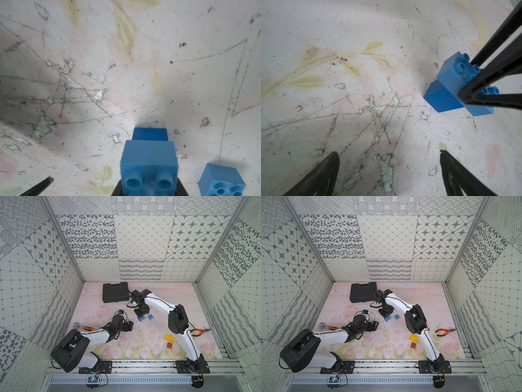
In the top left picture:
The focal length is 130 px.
In this image, the small light blue brick located at (221, 183) sits on the gripper's right.
In its own frame, the gripper should go toward the darker blue brick located at (149, 134) by 0.002 metres to the right and 0.017 metres up.
The gripper's remaining advance to be level with the small light blue brick located at (221, 183) is 0.023 metres.
The forward offset of the darker blue brick located at (149, 134) from the gripper's fingertips along the gripper's pointing direction is 0.036 metres.
